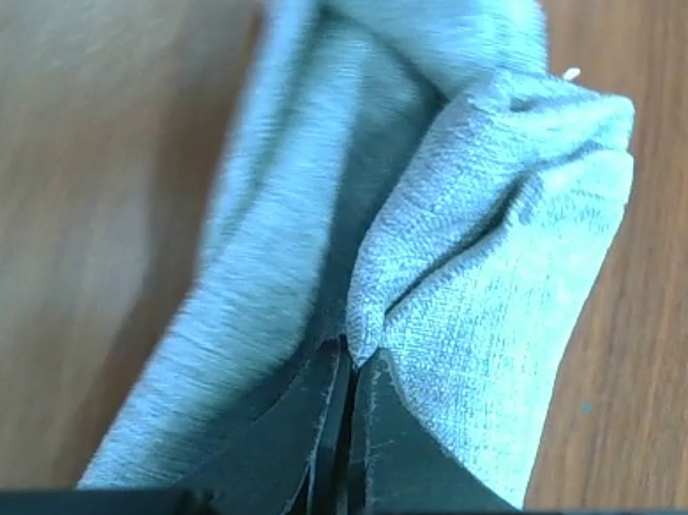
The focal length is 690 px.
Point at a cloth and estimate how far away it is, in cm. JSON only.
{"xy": [424, 189], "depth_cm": 13.1}
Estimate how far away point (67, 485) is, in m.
0.136
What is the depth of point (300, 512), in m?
0.067
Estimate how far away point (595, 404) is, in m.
0.186
